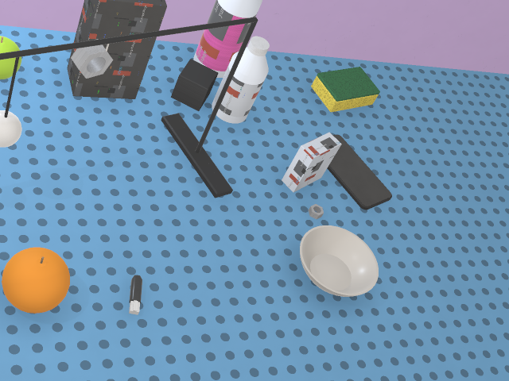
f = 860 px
Query: Tell me how far into the scene the phone sits, measured from the camera.
Result: 137cm
Query: Tell me how far into the scene the bowl sits, measured from the camera.
Result: 125cm
Query: Tell me how far into the scene the sponge @ [345, 89] sits, measured from the camera.
Result: 147cm
Query: Tell me how far into the scene the nut @ [91, 60] sits, measured from the camera.
Result: 102cm
Query: how far the nut @ [91, 60] from the bowl @ [338, 261]
Result: 46cm
Query: What's the nut @ [91, 60]'s width?
Result: 4cm
